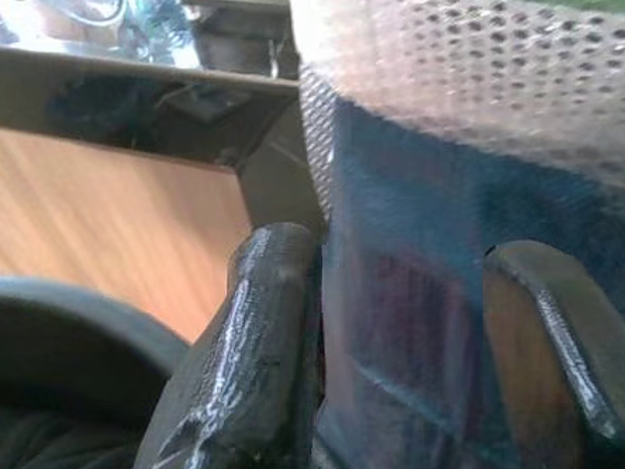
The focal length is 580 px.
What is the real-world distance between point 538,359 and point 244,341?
38 millimetres

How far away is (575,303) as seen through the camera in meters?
0.072

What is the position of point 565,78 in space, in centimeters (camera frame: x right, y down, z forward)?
(8.0, -5.0, 17.4)

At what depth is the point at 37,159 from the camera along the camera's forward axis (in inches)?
25.08

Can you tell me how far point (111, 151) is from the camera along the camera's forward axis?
0.551m

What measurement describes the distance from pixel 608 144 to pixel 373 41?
9.0cm

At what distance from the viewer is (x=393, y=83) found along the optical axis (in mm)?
214

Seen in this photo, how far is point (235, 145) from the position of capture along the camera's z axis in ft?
1.501

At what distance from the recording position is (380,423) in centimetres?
41.1

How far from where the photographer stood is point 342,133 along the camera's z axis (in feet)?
0.943

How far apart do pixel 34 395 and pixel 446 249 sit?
178 millimetres

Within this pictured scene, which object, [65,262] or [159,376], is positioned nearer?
[159,376]

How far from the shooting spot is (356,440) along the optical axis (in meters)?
0.453

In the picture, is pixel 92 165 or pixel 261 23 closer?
pixel 261 23

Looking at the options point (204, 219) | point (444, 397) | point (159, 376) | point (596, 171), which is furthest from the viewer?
point (204, 219)

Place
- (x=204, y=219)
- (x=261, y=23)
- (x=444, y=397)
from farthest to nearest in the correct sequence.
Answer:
(x=204, y=219) > (x=261, y=23) > (x=444, y=397)

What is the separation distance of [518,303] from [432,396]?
0.929 feet

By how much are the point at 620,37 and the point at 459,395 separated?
0.230 meters

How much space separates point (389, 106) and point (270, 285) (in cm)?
16.5

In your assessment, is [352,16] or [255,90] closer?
[352,16]

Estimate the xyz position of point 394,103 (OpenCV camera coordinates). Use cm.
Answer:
(3.2, -5.2, 22.1)

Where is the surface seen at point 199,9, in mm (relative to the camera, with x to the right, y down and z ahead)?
(-95, -188, 472)

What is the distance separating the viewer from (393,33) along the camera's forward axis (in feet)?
0.642
